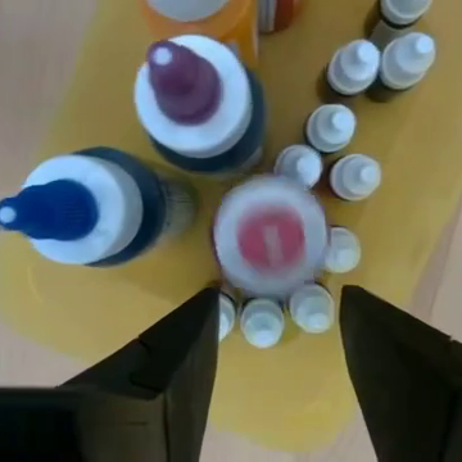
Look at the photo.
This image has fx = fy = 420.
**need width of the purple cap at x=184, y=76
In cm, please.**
1.5 cm.

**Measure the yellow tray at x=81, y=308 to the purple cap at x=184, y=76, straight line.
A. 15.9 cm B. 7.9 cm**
A

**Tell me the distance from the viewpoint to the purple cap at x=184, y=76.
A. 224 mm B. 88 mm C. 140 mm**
B

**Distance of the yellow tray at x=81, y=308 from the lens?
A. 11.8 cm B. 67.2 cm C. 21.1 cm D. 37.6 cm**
C

